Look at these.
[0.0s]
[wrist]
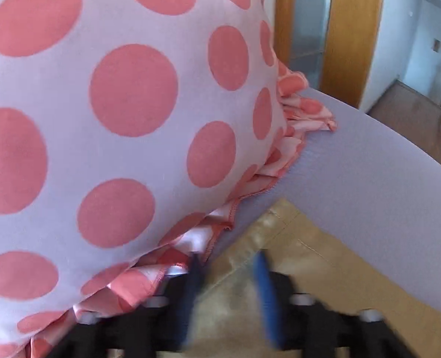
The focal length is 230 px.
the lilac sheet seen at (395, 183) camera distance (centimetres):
16
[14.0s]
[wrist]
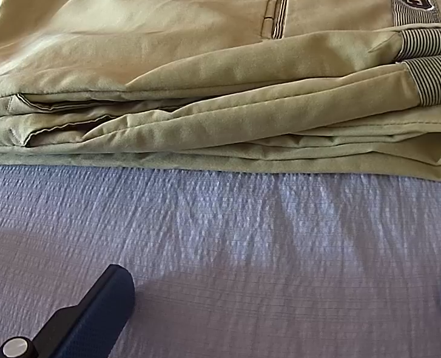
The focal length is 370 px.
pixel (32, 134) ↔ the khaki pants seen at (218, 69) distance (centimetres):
8
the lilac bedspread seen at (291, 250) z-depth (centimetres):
12
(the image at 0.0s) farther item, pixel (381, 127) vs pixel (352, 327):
pixel (381, 127)
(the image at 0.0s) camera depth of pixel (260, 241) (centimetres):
13
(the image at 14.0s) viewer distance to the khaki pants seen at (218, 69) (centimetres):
13
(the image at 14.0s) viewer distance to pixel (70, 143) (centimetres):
13
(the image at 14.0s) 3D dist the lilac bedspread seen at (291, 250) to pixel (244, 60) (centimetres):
7
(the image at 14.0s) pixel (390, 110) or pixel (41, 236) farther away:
pixel (41, 236)
